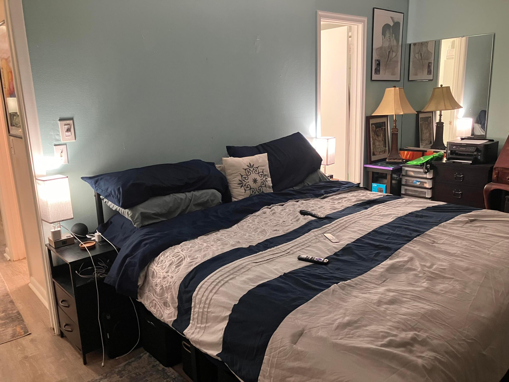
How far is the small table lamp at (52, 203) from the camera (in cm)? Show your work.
Endpoints: (48, 176), (55, 225)
Actual size ≈ 28.8 cm
Apparent size = √((55 − 48)² + (225 − 176)²) = 49 px
Focal length ≈ 410 px
Distance from the camera = focal length × actual size ÷ apparent size = 410 × 28.8 ÷ 49 = 241.0 cm
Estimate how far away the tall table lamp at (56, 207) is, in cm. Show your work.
Endpoints: (51, 175), (60, 238)
Actual size ≈ 36.6 cm
Apparent size = √((60 − 51)² + (238 − 175)²) = 64 px
Distance from the camera = focal length × actual size ÷ apparent size = 410 × 36.6 ÷ 64 = 234.5 cm
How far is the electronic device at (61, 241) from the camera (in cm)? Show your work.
Endpoints: (48, 243), (74, 240)
Actual size ≈ 14.9 cm
Apparent size = √((74 − 48)² + (243 − 240)²) = 26 px
Distance from the camera = focal length × actual size ÷ apparent size = 410 × 14.9 ÷ 26 = 235.0 cm
